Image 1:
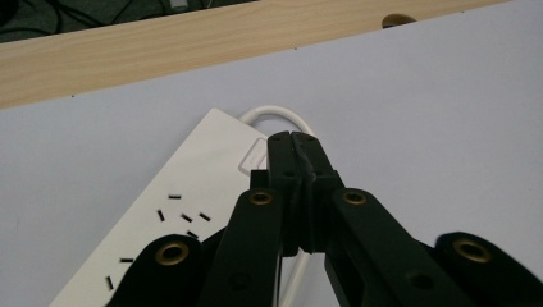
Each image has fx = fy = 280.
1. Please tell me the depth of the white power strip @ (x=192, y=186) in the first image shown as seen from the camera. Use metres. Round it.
The distance from the camera to the white power strip @ (x=192, y=186) in the first image shown comes out to 0.18 m.
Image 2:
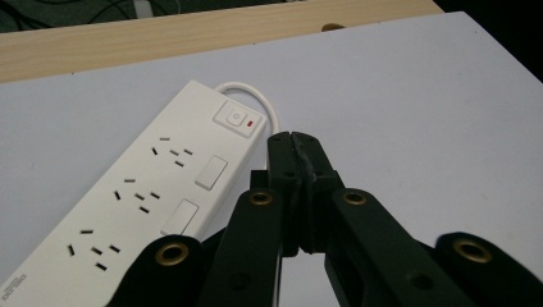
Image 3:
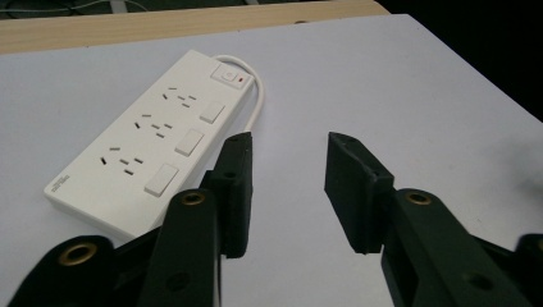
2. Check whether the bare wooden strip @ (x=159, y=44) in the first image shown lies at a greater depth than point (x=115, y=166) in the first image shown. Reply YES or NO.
YES
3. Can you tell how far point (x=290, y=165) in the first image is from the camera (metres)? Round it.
Measured from the camera, point (x=290, y=165) in the first image is 0.09 m away.
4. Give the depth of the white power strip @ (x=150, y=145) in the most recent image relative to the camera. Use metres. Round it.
In camera coordinates, the white power strip @ (x=150, y=145) in the most recent image has a depth of 0.24 m.
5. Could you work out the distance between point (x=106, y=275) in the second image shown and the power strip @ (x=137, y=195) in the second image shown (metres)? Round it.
The 3D distance between point (x=106, y=275) in the second image shown and the power strip @ (x=137, y=195) in the second image shown comes to 0.06 m.
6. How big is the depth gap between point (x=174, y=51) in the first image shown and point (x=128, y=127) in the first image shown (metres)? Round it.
With point (x=128, y=127) in the first image shown set to zero depth, point (x=174, y=51) in the first image shown sits at 0.06 m.
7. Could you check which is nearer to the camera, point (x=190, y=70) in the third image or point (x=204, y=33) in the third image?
Comparing how far point (x=190, y=70) in the third image and point (x=204, y=33) in the third image are from the camera, the nearer is point (x=190, y=70) in the third image.
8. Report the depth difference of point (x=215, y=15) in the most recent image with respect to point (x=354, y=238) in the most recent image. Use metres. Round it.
With point (x=354, y=238) in the most recent image set to zero depth, point (x=215, y=15) in the most recent image sits at 0.37 m.
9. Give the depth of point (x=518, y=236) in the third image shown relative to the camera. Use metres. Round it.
The photo places point (x=518, y=236) in the third image shown at a depth of 0.31 m.
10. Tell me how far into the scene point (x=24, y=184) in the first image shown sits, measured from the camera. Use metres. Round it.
Point (x=24, y=184) in the first image shown lies at roughly 0.19 m from the camera.
